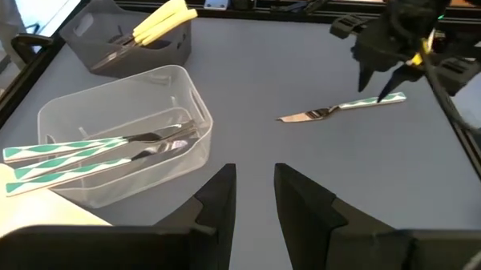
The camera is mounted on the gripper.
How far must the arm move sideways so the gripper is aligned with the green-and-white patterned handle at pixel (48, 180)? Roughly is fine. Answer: 8 inches left
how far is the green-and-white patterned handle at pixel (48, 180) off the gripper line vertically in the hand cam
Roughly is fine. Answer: 3 inches down
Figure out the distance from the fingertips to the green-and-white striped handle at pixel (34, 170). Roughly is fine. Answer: 10 inches
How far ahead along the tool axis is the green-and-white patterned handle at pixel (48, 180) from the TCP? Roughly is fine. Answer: 5 inches
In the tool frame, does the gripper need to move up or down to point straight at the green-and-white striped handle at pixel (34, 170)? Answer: down
